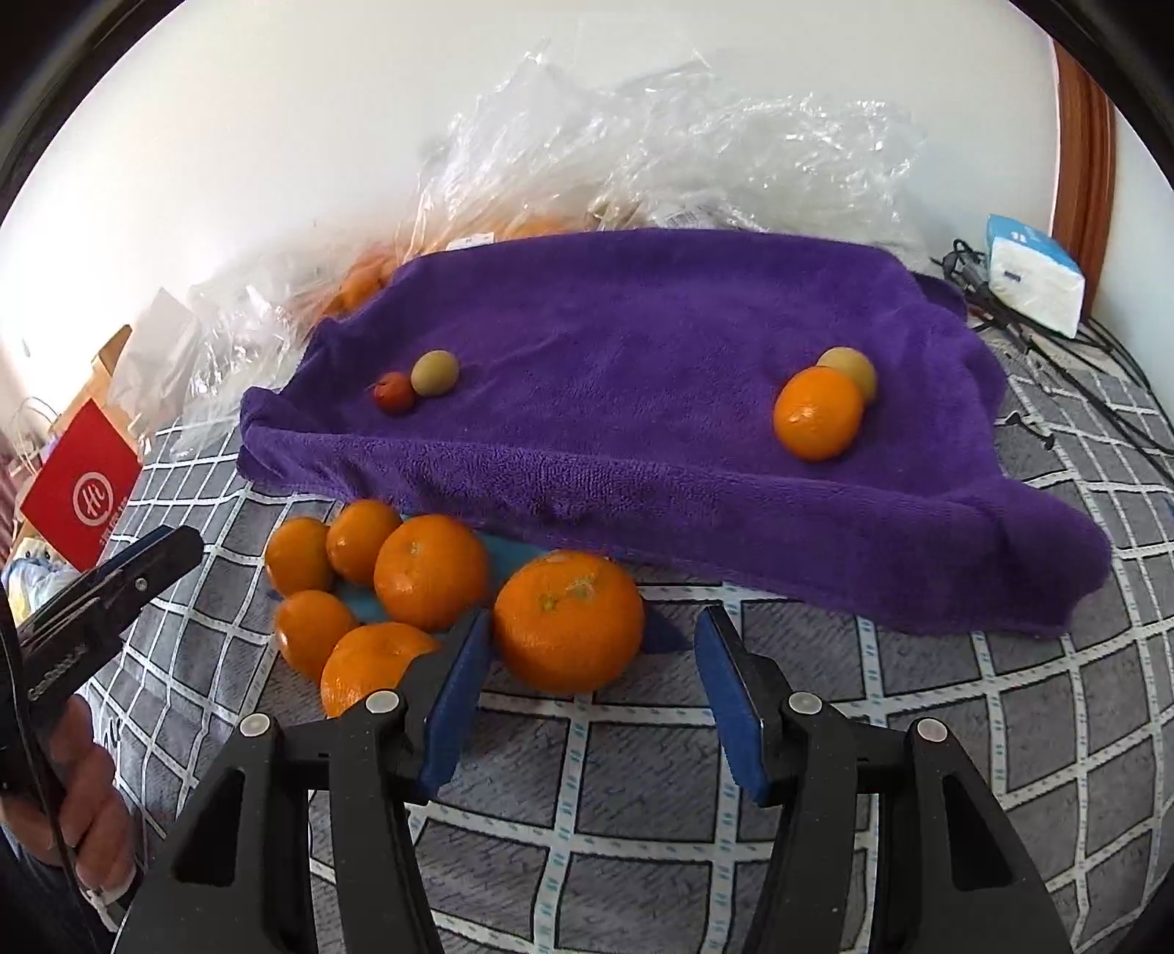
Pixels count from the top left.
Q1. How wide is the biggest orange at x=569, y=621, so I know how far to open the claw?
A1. 40 millimeters.

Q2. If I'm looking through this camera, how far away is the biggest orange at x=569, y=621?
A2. 108 millimeters.

